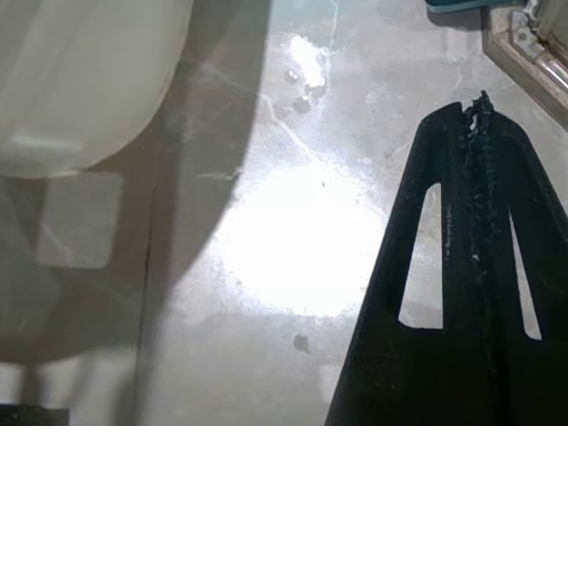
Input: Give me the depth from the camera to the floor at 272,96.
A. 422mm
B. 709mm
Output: B
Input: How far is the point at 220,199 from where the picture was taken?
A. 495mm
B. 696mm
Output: B
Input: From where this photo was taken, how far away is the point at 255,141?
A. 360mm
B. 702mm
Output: B
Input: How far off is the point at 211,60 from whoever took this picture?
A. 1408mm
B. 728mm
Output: B
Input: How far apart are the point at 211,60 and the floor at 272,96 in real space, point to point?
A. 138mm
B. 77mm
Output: B
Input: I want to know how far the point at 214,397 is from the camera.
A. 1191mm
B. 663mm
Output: B
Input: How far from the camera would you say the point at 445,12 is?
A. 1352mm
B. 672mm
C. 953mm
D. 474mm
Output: B
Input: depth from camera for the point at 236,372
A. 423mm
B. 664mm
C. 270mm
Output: B
